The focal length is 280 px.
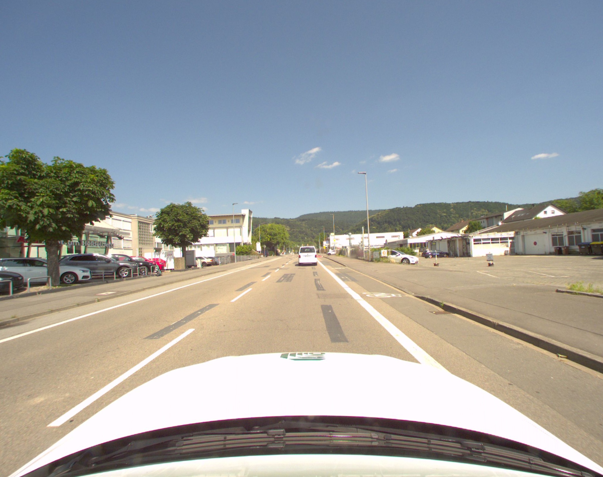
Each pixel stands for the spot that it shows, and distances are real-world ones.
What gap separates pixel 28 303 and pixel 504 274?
20.4m

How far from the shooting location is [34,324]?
7.09 m

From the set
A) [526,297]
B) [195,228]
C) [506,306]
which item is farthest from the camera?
[195,228]

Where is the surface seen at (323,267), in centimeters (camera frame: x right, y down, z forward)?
(188, 251, 2360)

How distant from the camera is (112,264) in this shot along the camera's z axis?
18.1 metres

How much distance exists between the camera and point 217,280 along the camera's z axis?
645 inches

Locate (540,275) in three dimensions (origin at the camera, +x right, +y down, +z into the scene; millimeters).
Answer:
(11442, 1741, 13214)

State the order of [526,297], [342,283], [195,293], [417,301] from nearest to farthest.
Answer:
[526,297]
[417,301]
[195,293]
[342,283]

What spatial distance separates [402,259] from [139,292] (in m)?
23.1

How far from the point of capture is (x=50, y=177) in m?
12.6

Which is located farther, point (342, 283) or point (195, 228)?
point (195, 228)

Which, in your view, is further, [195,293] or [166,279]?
[166,279]

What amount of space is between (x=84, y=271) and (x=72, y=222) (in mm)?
3272

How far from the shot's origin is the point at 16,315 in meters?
7.76

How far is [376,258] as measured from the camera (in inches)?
1040

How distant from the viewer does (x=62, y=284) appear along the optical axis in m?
13.5

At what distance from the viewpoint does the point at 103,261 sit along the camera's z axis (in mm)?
17885

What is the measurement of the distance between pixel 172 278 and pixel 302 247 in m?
12.8

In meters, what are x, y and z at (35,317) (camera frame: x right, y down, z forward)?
(-8.04, 2.36, 8.17)

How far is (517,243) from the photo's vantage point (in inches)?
1706

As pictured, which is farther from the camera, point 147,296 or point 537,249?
point 537,249

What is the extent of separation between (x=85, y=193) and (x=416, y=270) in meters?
17.8

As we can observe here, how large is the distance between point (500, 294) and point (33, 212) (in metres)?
17.2
